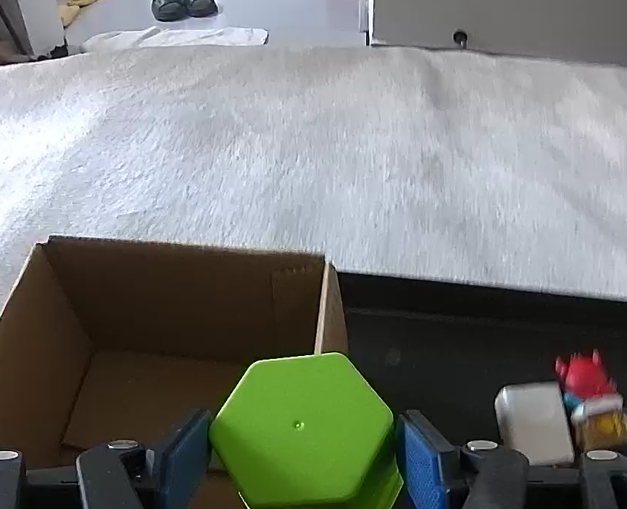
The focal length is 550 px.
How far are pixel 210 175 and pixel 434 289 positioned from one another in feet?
0.78

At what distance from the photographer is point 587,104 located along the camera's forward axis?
0.54 m

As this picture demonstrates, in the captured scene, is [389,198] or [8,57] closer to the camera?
[389,198]

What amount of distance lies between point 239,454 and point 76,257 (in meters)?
0.19

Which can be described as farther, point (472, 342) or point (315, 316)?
point (472, 342)

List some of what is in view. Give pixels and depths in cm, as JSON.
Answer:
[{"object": "bed", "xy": [364, 154], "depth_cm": 49.2}, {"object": "green hexagonal container", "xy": [305, 429], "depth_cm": 12.4}, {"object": "black tray", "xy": [513, 318], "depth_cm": 33.4}, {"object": "white block", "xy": [535, 426], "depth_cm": 27.0}]

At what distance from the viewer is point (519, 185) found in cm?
45.4

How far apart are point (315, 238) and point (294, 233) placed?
0.056 feet

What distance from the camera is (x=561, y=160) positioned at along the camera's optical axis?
18.78 inches

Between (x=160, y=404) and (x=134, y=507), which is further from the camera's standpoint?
(x=160, y=404)

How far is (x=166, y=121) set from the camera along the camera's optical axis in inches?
21.54

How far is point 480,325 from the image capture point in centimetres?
33.8

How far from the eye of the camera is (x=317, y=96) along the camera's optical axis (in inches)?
22.39

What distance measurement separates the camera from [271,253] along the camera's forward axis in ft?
0.82

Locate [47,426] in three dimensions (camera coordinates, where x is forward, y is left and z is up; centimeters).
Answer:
(25.6, 14.0, -8.9)

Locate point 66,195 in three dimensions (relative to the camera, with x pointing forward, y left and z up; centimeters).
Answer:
(46.2, 22.2, 5.6)

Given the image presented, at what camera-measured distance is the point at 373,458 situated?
117 millimetres

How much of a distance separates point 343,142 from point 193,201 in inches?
6.00
